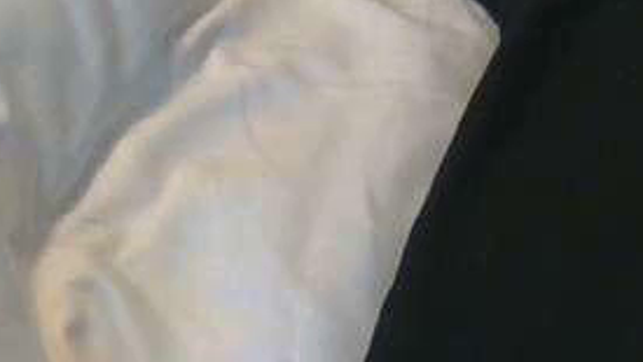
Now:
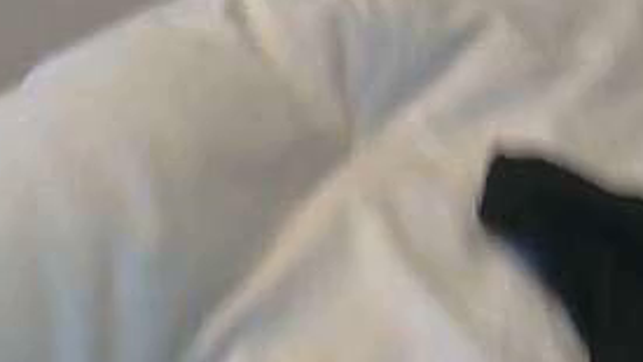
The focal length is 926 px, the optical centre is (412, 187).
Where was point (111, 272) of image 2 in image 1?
out of view
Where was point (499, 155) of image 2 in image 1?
out of view
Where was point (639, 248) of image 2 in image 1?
out of view
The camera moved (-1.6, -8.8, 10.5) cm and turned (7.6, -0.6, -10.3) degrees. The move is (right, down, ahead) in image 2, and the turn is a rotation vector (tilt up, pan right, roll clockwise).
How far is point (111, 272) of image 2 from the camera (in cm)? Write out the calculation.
Same point in image 1: out of view, so can't triangulate
Depth ~ 32.2 cm
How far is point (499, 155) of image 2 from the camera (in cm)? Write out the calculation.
Same point in image 1: out of view, so can't triangulate
Depth ~ 50.4 cm
